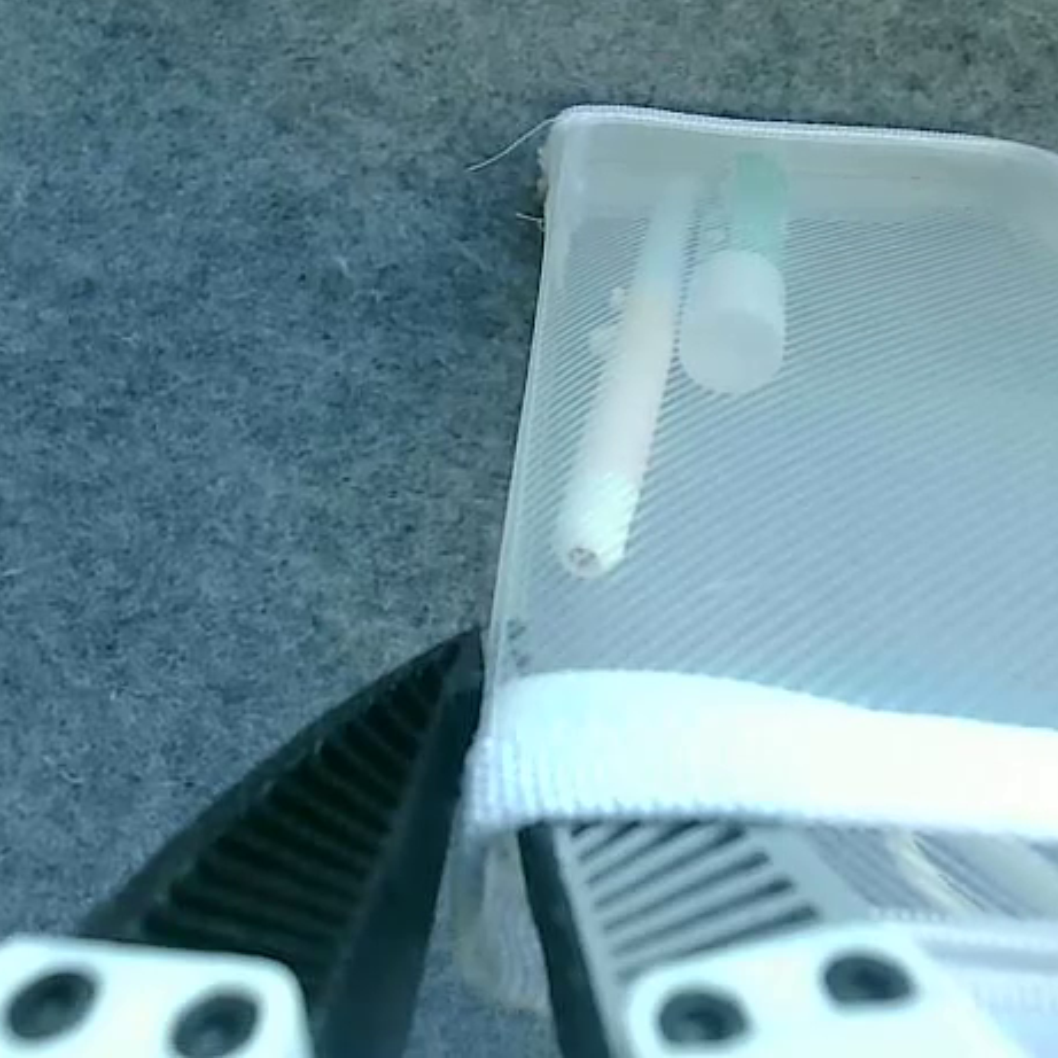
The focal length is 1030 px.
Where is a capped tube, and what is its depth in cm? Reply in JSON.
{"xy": [728, 301], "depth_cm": 26.1}
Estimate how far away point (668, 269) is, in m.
0.266
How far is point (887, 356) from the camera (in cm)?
25.6
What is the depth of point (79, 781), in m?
0.274
